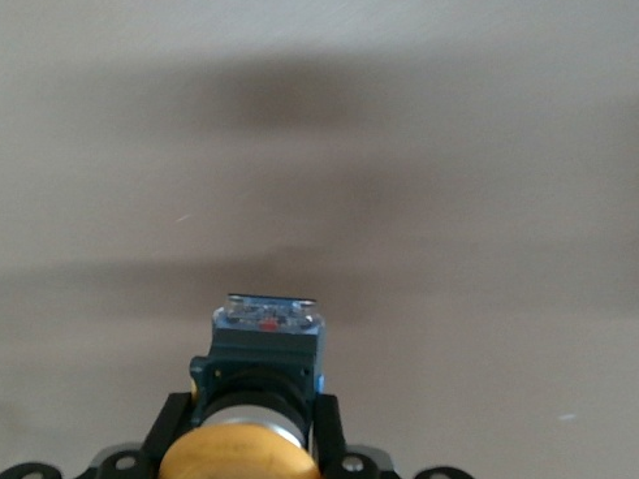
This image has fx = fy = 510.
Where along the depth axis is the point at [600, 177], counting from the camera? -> About 24.2cm from the camera.
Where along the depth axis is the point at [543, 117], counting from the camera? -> About 23.1cm from the camera.
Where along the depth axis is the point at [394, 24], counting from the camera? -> About 21.5cm from the camera.
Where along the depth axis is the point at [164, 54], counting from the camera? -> About 21.5cm from the camera.
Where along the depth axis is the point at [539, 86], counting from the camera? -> About 22.6cm from the camera.
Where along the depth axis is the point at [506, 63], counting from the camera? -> About 22.2cm from the camera.
